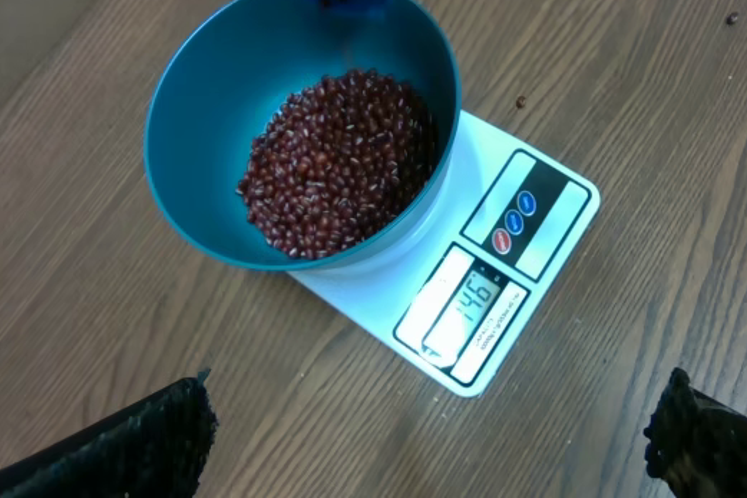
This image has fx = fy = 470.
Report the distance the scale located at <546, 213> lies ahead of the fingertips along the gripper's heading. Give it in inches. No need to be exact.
Approx. 8 inches.

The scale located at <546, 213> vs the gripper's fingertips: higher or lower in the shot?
Higher.

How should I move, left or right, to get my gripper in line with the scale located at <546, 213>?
Right.

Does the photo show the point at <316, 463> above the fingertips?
No.

